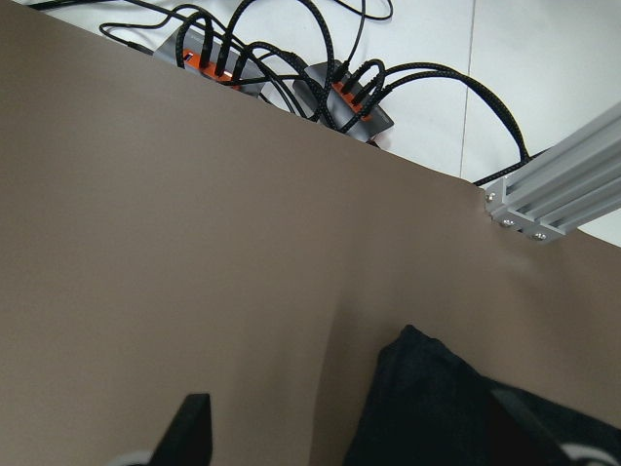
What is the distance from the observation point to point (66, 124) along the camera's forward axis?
0.299m

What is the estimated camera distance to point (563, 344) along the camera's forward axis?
1.197ft

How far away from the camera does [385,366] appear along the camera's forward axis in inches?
12.02

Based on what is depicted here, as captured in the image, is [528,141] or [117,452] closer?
[117,452]

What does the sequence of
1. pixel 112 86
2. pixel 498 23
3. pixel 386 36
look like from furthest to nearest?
pixel 498 23 > pixel 386 36 > pixel 112 86

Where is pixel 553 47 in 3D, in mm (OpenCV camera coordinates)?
(374, -286, 697)

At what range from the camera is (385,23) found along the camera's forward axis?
1.882 ft

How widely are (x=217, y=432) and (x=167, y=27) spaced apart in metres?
0.369

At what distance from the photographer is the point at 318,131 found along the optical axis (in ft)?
1.212

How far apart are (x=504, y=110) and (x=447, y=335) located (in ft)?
0.731

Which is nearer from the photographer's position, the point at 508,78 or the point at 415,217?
the point at 415,217

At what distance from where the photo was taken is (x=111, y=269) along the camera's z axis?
272 mm

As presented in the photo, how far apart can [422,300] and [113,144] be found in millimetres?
244

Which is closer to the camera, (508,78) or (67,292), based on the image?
(67,292)

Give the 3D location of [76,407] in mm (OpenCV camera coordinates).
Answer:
(-122, 91, 235)

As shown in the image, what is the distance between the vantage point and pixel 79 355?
24.6 centimetres

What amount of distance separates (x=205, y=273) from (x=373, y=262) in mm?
124

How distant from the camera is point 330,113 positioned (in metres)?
0.439

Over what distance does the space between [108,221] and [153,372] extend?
0.098m

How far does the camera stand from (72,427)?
0.756ft

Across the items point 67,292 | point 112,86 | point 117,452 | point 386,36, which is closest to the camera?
point 117,452

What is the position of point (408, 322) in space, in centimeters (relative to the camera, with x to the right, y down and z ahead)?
(7.1, 6.4, 32.7)

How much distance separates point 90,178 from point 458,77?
0.316 m
